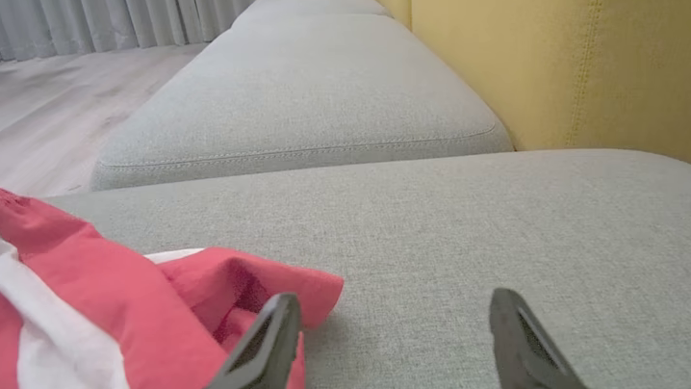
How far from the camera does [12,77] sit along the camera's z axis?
9.767 feet

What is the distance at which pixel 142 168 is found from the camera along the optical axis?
0.611m

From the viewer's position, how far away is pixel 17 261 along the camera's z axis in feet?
0.667

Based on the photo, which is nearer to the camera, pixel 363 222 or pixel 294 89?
pixel 363 222

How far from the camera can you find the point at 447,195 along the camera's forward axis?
0.358 m

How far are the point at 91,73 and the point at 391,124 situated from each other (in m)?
2.692

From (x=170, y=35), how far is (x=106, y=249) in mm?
3658

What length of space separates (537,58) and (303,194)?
0.396 m

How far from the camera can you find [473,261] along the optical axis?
274mm

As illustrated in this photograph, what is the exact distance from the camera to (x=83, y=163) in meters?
1.600

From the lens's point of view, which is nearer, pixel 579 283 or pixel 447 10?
pixel 579 283

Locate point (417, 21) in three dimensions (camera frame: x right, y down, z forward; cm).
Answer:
(20.8, -48.7, 142.5)

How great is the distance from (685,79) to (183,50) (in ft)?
10.476

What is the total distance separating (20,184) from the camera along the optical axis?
4.884ft

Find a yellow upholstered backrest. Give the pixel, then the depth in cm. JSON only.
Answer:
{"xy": [618, 8], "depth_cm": 50.2}

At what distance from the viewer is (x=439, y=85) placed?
2.475 ft

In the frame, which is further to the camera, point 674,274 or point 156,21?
point 156,21

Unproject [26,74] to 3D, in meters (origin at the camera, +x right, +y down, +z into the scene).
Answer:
(-1.839, -0.680, 3.004)
